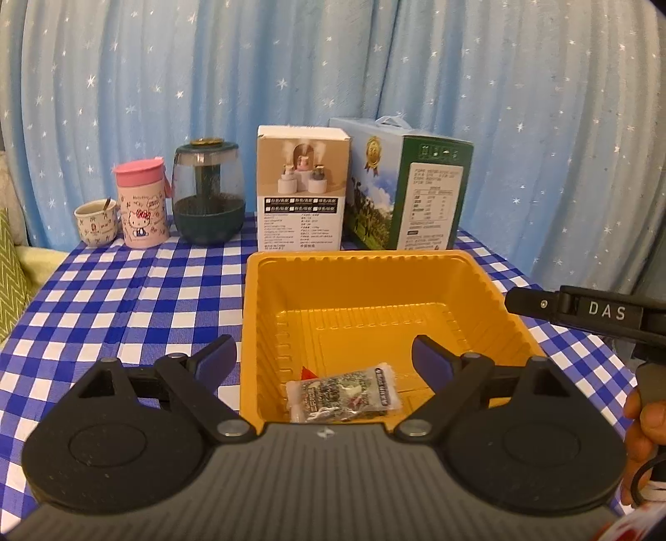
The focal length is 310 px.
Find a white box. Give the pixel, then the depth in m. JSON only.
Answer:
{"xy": [301, 194], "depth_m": 0.449}

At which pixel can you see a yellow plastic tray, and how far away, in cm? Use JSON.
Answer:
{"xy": [366, 258], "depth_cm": 34.8}

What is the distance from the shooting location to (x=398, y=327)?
0.349 meters

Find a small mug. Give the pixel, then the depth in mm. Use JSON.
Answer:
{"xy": [95, 223], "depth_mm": 425}

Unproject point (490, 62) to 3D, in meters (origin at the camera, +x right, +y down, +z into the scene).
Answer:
(0.410, -0.497, 0.566)

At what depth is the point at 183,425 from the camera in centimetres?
5.7

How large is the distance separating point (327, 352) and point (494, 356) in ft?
0.595

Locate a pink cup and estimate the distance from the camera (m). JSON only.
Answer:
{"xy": [142, 203], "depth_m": 0.436}

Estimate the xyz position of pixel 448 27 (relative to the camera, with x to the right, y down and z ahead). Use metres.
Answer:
(0.296, -0.562, 0.536)

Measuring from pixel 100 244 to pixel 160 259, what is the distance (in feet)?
0.481

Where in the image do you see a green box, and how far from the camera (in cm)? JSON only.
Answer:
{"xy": [416, 190], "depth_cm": 39.7}

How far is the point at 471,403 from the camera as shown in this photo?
7.0 cm

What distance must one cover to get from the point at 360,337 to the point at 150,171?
0.402 m

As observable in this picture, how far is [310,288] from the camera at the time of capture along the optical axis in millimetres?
351

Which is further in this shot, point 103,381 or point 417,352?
point 417,352

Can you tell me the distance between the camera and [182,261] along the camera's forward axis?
44.0 cm

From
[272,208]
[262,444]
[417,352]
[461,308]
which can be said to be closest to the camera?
[262,444]

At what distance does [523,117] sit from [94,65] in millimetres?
1158

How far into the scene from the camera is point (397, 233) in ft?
1.393

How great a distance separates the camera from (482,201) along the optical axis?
30.24 inches

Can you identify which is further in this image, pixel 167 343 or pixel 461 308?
pixel 461 308

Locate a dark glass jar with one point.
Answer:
[206,194]

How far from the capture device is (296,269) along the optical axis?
340 millimetres
